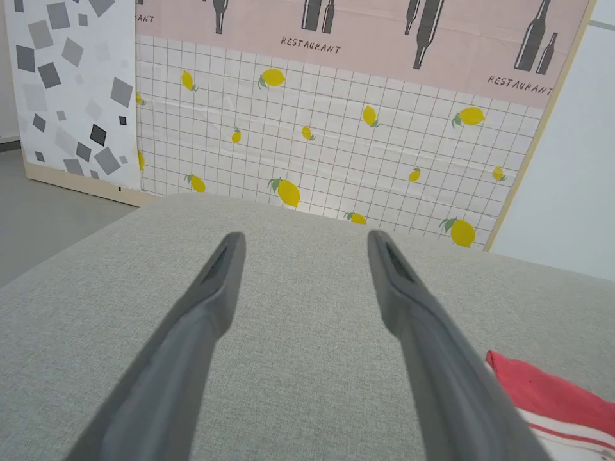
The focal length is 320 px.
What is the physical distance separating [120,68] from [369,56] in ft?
2.701

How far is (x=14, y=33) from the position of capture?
1002mm

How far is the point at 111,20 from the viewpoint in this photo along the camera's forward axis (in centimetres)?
93.8

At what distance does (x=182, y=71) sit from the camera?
97.6 centimetres

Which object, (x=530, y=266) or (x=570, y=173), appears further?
(x=570, y=173)

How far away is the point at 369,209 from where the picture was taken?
42.10 inches

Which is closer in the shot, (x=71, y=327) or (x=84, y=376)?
(x=84, y=376)

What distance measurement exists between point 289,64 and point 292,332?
0.862 m

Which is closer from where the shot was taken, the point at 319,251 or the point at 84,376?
the point at 84,376

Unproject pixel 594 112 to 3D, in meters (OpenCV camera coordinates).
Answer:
(0.926, -0.382, 0.991)

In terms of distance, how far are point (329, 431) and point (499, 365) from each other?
16.5 cm

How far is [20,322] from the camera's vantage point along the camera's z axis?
0.263 meters

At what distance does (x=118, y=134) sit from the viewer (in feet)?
3.657

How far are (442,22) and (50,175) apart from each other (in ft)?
5.152

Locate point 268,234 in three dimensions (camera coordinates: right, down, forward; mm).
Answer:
(-57, 6, 451)

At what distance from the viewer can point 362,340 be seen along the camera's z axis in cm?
30.0

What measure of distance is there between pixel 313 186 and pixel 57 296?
84.8 centimetres

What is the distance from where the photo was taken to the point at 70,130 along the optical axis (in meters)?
1.149

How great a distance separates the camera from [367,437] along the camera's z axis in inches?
8.97

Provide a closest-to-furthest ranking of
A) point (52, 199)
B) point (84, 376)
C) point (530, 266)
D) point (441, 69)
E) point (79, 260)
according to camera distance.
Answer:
point (84, 376) < point (79, 260) < point (530, 266) < point (441, 69) < point (52, 199)

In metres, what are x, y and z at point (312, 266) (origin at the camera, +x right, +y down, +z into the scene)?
(0.006, 0.045, 0.392)

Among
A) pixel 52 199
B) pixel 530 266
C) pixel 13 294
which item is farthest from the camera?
pixel 52 199

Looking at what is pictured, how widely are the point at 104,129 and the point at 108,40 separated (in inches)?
12.28
